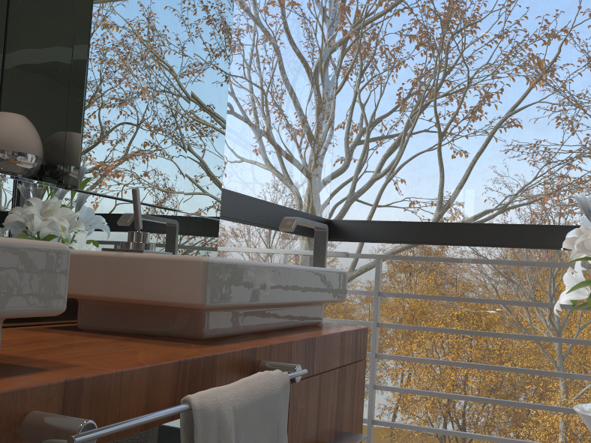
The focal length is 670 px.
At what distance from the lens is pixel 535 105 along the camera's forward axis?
182 inches

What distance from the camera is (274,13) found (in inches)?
180

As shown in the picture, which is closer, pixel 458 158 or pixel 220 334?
pixel 220 334

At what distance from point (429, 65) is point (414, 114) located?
38.0ft

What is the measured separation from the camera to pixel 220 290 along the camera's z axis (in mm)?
1142

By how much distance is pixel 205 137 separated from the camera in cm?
186

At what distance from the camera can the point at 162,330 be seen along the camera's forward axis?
1.20 m

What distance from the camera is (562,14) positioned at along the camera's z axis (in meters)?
4.61

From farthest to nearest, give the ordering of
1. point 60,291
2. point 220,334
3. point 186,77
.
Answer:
point 186,77, point 220,334, point 60,291

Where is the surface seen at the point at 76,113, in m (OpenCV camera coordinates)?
(-0.46, -0.22, 1.39)

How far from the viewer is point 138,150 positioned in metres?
1.56

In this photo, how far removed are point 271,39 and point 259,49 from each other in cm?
695

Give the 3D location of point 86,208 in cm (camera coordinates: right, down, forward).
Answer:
(-44, -3, 142)

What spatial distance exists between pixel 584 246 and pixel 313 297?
0.97 m

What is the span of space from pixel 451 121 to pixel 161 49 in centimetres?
1318

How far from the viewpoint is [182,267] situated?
1114 millimetres

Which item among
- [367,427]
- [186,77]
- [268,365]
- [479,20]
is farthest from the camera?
[479,20]

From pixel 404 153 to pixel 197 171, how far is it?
3.48 m

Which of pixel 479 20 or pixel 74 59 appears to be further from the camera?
pixel 479 20

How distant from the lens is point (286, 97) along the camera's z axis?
4.64m

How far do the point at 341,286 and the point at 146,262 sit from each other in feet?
2.31

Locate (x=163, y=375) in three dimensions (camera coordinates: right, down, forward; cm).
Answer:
(-18, 20, 88)

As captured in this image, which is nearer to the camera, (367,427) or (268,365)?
(268,365)
